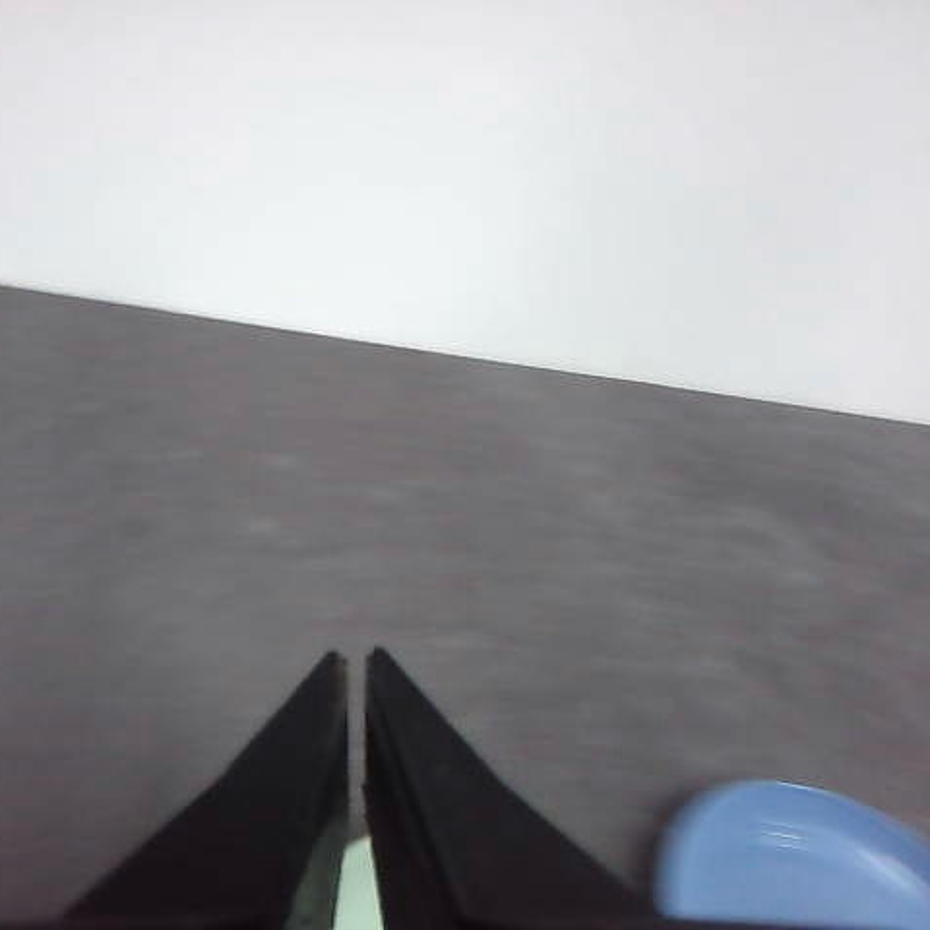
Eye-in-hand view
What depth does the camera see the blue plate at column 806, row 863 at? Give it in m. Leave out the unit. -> 0.449
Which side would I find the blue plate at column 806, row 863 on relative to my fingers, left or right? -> right
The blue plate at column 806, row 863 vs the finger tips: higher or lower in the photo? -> lower
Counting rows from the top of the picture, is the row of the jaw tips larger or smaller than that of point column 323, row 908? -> smaller
